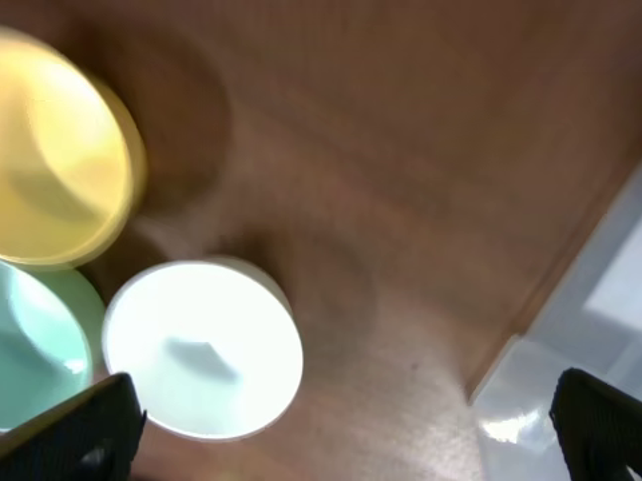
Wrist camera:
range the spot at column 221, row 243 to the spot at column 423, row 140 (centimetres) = 15
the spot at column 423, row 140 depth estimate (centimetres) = 26
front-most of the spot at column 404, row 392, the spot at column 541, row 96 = spot at column 541, row 96
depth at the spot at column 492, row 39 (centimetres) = 24
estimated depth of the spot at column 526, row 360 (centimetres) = 30
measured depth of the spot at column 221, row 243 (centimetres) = 29
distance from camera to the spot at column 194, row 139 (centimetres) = 28
